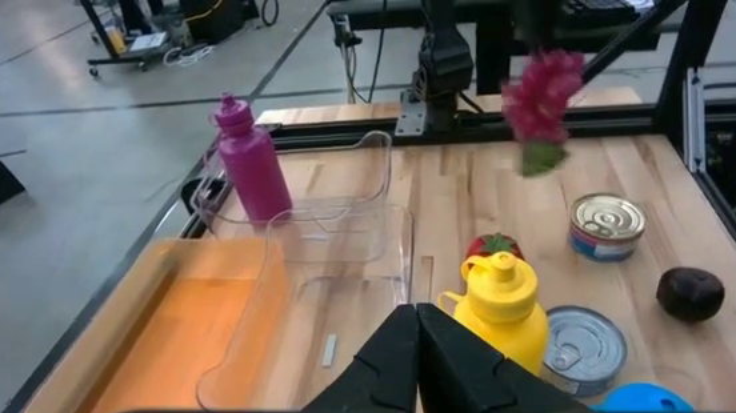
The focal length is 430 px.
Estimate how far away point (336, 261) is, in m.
0.59
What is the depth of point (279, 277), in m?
0.54
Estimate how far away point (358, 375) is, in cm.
6.8
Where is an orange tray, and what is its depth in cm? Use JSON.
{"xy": [155, 340], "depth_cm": 52.8}
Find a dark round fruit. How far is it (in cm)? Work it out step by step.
Position in the image: (691, 292)
Endpoints: (681, 320), (698, 269)
Apparent size = √((698 - 681)² + (320 - 269)²) = 54 px
Real size ≈ 5.4 cm
Distance from the camera = focal length · real size / apparent size = 430 · 5.4 / 54 = 43.0 cm
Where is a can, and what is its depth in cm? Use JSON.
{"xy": [608, 220], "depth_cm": 51.5}
